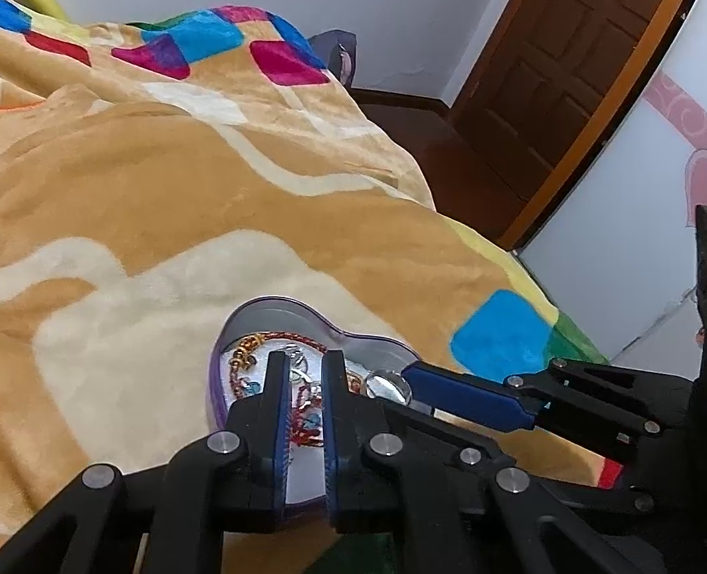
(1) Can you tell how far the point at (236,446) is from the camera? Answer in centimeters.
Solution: 7.7cm
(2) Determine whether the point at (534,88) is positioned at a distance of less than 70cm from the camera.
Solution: no
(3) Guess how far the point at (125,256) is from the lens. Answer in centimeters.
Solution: 18.7cm
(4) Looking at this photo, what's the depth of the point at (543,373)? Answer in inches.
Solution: 6.3in
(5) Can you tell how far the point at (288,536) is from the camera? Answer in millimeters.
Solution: 143mm
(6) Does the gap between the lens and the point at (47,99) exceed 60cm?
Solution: no
